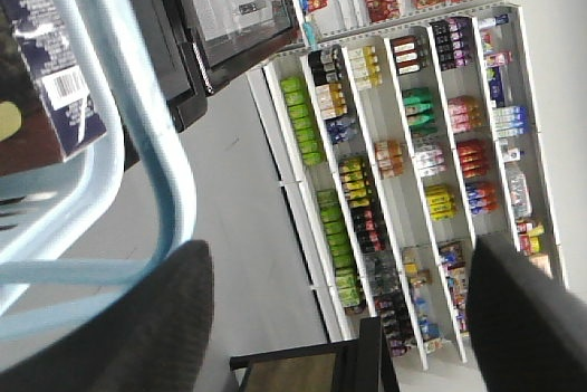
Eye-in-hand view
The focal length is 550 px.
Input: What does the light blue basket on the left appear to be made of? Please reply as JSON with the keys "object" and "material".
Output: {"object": "light blue basket", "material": "plastic"}
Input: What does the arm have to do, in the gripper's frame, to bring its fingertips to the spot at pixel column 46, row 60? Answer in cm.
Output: left: 13.7, up: 1.0 and forward: 15.6
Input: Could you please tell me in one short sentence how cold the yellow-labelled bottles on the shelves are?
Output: I'm sorry, but I can't tell their temperature from a photo.
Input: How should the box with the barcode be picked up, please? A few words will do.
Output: Grip gently by opposite sides.
